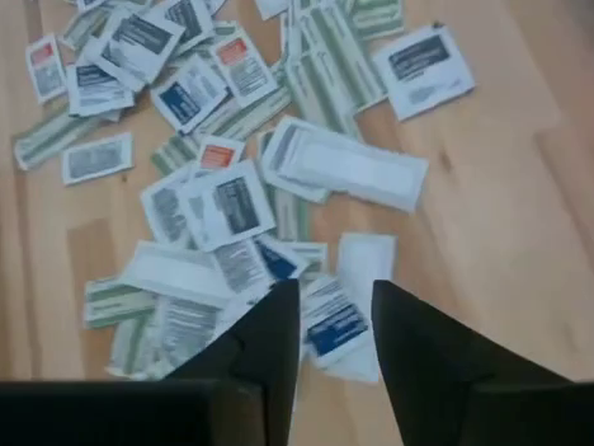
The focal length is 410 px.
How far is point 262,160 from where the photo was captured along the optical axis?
0.934 feet

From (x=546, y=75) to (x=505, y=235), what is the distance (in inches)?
4.18

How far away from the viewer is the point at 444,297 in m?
0.24

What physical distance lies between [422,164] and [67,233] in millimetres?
265

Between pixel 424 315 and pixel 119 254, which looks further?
pixel 119 254

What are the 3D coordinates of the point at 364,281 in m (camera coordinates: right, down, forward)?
(0.042, 0.036, 0.254)

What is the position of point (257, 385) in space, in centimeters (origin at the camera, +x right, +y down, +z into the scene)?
(-0.6, 2.2, 5.6)

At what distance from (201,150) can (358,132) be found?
0.371 ft

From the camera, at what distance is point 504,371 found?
0.06 meters

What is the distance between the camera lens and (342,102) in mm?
282

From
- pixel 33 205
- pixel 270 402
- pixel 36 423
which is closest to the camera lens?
pixel 36 423

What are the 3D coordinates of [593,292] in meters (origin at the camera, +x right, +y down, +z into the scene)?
(0.165, 0.039, 0.226)

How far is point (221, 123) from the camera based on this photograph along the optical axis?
0.30m

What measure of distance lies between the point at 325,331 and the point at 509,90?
19.1 cm

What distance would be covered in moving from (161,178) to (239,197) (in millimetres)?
68

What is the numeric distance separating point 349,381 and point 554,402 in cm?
21.7

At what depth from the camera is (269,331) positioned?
75 millimetres

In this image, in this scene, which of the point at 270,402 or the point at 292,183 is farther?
the point at 292,183

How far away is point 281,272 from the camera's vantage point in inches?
10.28

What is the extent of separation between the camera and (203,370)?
0.199 feet

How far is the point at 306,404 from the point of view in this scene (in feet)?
0.81

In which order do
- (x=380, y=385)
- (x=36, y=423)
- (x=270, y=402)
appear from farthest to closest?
(x=380, y=385) → (x=270, y=402) → (x=36, y=423)

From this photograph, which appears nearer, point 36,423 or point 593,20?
point 36,423
